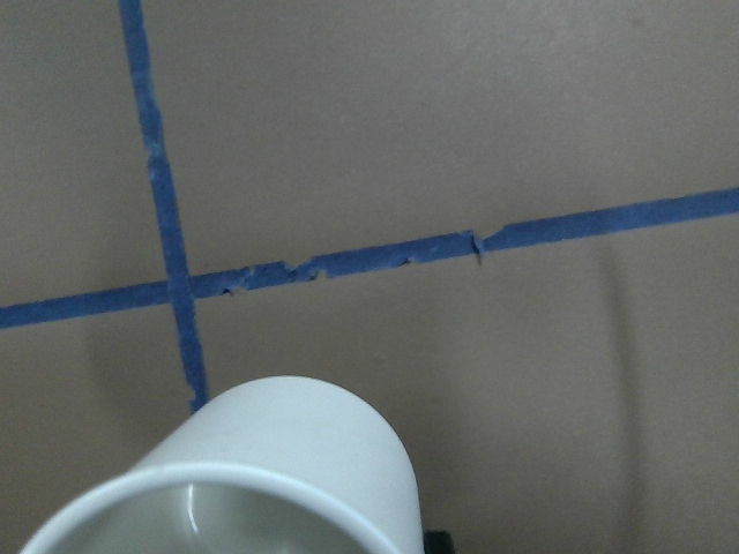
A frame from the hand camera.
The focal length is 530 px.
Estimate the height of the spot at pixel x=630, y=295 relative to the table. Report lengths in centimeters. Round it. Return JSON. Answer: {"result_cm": 0}
